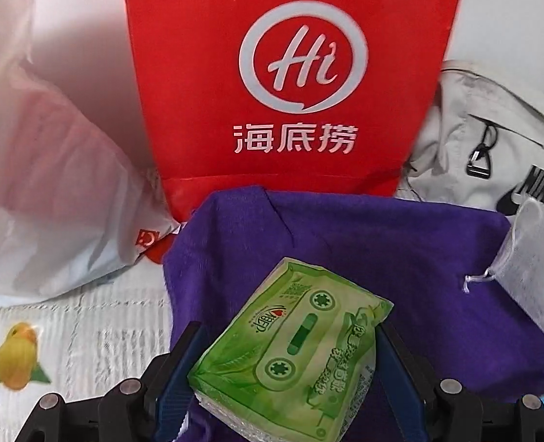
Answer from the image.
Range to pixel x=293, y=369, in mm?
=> I'd estimate 89 mm.
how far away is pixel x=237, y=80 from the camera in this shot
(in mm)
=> The camera is 185 mm from pixel x=237, y=80.
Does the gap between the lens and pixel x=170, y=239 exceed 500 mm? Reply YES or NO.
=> NO.
